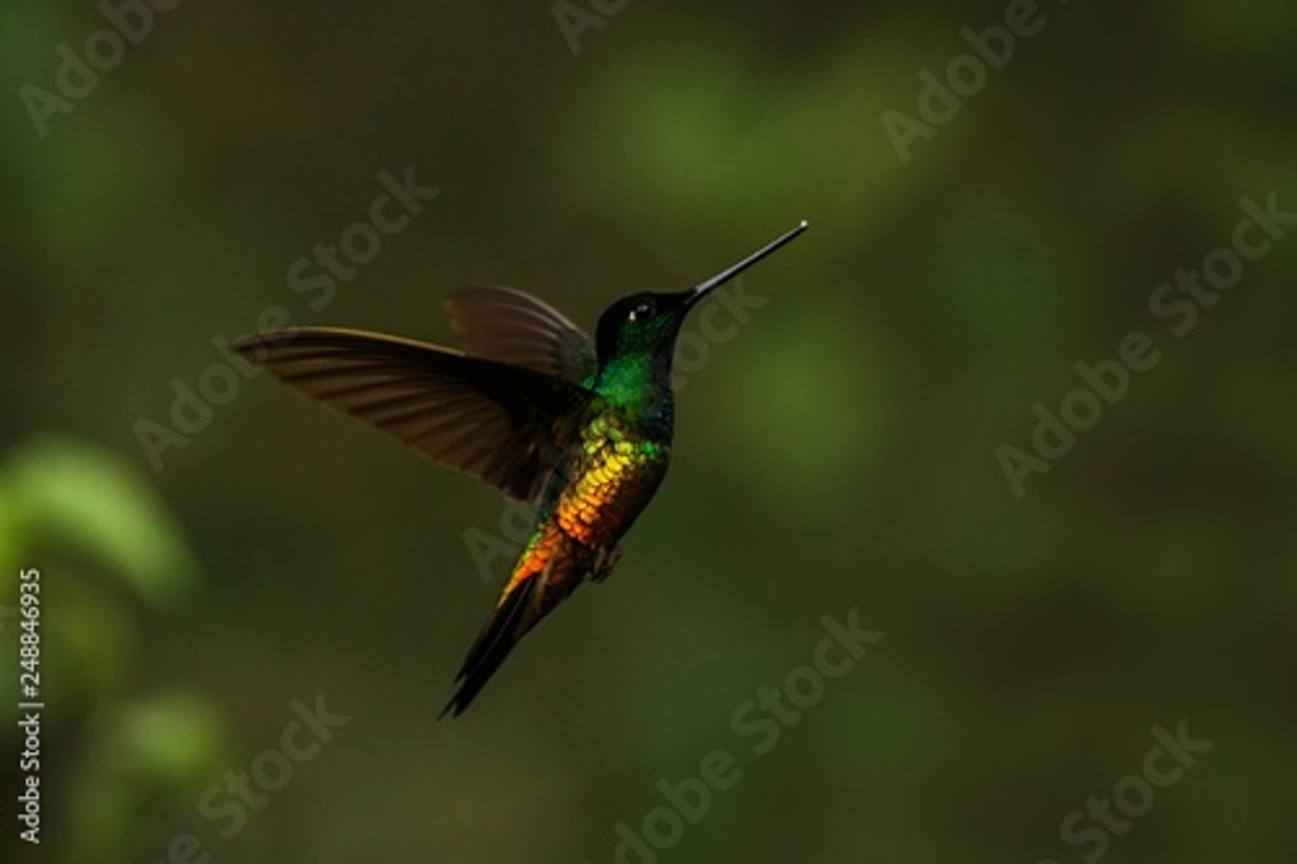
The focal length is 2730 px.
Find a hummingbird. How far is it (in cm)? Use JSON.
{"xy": [520, 424], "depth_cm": 52.1}
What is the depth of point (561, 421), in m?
0.52
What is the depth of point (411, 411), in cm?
49.1
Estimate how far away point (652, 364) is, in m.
0.50
